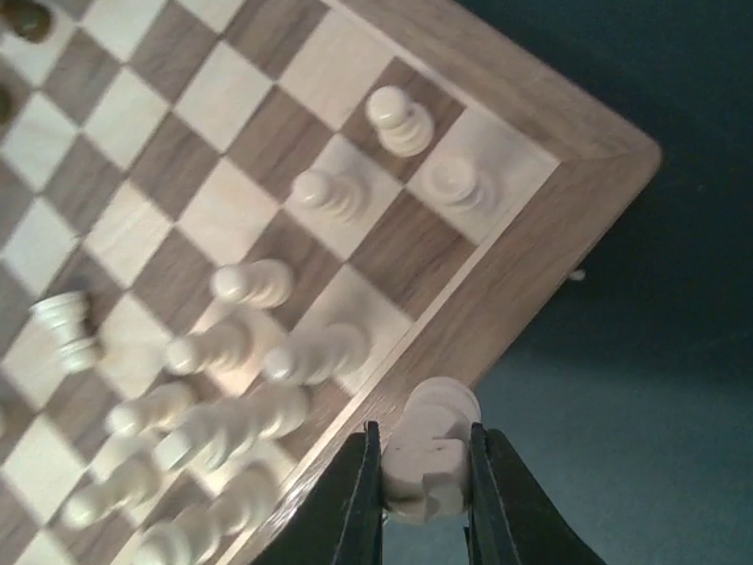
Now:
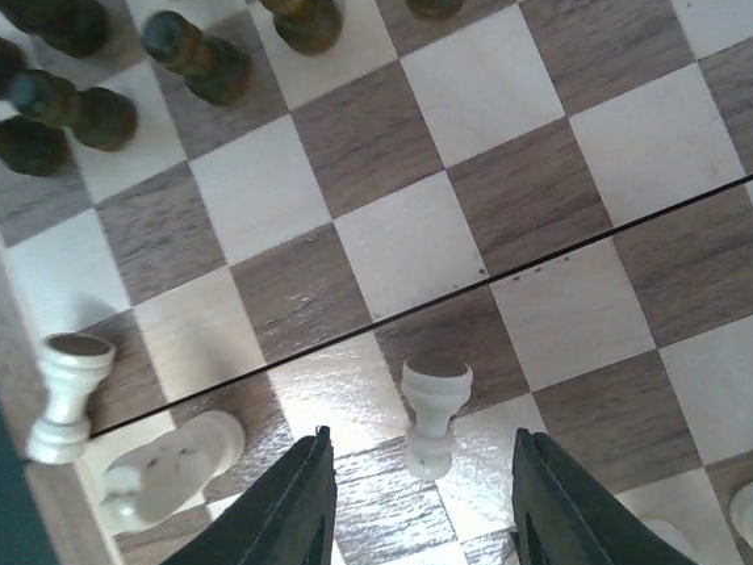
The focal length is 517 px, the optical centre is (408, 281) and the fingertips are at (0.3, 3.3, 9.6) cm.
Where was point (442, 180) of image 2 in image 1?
[37, 203]
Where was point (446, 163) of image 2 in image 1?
[36, 190]
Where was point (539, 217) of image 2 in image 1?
[90, 190]
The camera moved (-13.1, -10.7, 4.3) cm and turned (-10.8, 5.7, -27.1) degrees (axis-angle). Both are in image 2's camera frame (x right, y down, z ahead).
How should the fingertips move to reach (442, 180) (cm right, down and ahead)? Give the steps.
Same point in image 1: (37, 203)
Lens distortion: small
Corrected for the turn = (37, 203) rotated by (10.8, -5.7, 27.1) degrees = (34, -114)
Parallax in x = 34 - 442 = -408 px
Pixels from centre = 34 - 408 = -374 px
Depth = (focal length * move right - pixels from centre * move ahead) / parallax = (517 * (-13.1) - (-374) * 4.3) / (-408) = (-6772.7 - (-1608.2)) / (-408) = -5164.5 / (-408) = 12.7 cm
Right of the camera = (x - centre x) * depth / focal length = (442 - 408) * 12.7 / 517 = 0.8 cm
Down from the camera = (y - centre y) * depth / focal length = (180 - 281) * 12.7 / 517 = -2.5 cm
Offset = (right, down, depth) - fingertips = (0.8, -2.5, 12.7) - (0.3, 3.3, 9.6) = (0.5, -5.8, 3.1) cm
Between the fingers? no
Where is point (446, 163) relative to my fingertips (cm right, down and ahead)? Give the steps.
Same point in image 1: (36, 190)
Lens distortion: small
Corrected for the turn = (36, 190) rotated by (10.8, -5.7, 27.1) degrees = (39, -130)
Parallax in x = 39 - 446 = -407 px
Pixels from centre = 39 - 408 = -369 px
Depth = (focal length * move right - pixels from centre * move ahead) / parallax = (517 * (-13.1) - (-369) * 4.3) / (-407) = (-6772.7 - (-1586.7)) / (-407) = -5186 / (-407) = 12.7 cm
Right of the camera = (x - centre x) * depth / focal length = (446 - 408) * 12.7 / 517 = 0.9 cm
Down from the camera = (y - centre y) * depth / focal length = (163 - 281) * 12.7 / 517 = -2.9 cm
Offset = (right, down, depth) - fingertips = (0.9, -2.9, 12.7) - (0.3, 3.3, 9.6) = (0.6, -6.2, 3.1) cm
Between the fingers? no
